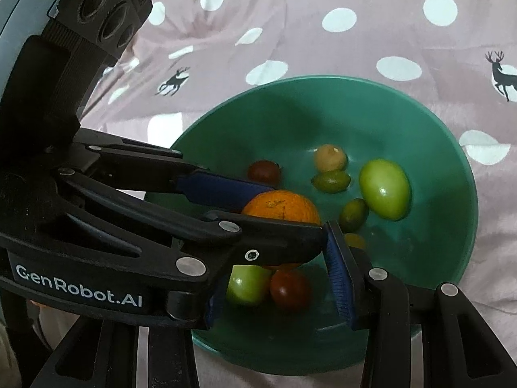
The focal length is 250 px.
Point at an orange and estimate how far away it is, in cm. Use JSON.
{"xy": [279, 205], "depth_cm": 11.7}
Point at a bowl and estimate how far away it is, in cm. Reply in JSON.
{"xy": [459, 178], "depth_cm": 11.5}
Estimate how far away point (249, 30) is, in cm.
51.1
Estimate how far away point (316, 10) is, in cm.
44.3
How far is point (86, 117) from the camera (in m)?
0.48
